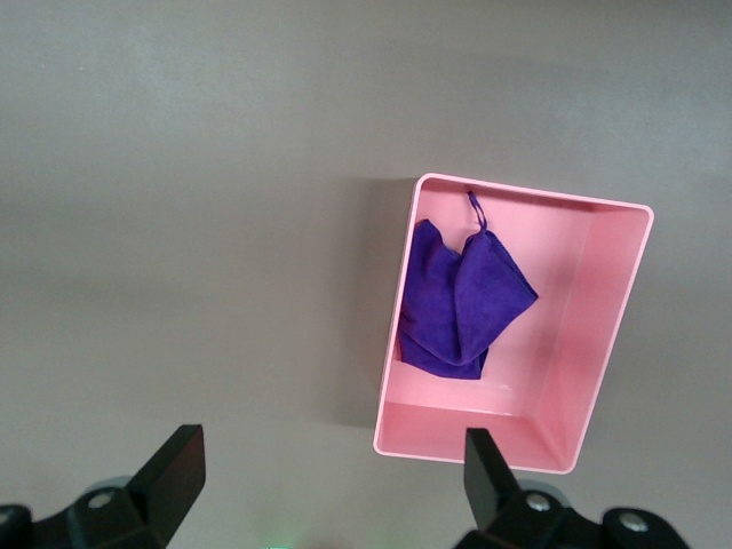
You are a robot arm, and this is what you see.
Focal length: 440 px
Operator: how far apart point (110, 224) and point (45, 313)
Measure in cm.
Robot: About 15.4 cm.
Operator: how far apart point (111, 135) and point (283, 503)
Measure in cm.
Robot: About 54.6 cm.
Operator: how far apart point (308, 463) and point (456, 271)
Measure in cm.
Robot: About 34.9 cm.
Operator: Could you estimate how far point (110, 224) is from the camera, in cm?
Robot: About 53.4 cm.
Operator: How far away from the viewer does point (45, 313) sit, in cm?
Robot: About 56.4 cm.
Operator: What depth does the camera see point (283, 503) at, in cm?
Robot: About 65.0 cm.
